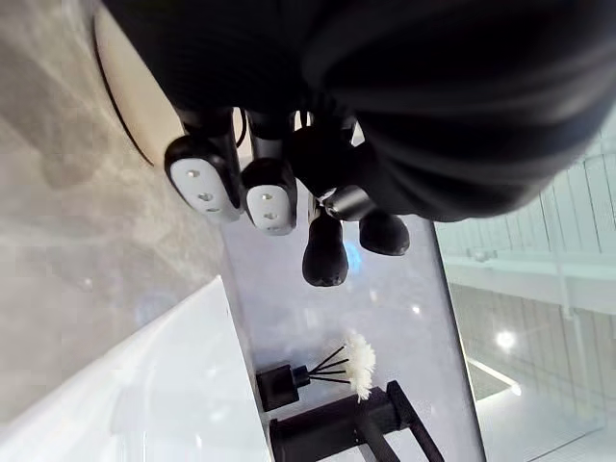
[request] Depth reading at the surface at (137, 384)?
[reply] 10.7 centimetres
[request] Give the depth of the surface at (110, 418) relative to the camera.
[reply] 8.5 centimetres
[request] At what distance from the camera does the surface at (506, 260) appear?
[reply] 46.3 centimetres
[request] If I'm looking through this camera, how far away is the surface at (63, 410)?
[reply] 6.6 centimetres
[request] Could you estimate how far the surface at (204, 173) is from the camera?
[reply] 9.0 centimetres
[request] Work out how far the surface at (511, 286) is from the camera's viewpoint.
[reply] 46.2 centimetres
